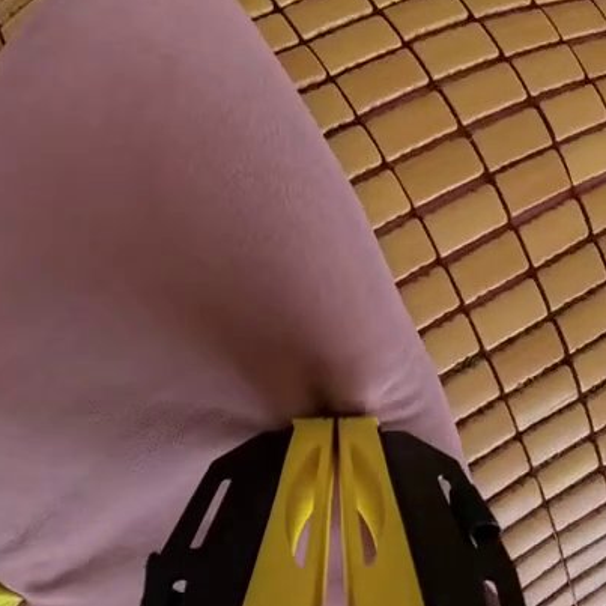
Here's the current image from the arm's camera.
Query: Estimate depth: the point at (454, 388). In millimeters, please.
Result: Roughly 166 mm.
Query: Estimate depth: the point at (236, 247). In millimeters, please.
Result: Roughly 130 mm.
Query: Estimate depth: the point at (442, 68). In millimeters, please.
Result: Roughly 159 mm.
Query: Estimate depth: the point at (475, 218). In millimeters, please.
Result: Roughly 161 mm.
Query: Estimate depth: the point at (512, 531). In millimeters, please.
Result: Roughly 171 mm.
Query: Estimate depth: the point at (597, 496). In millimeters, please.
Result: Roughly 169 mm.
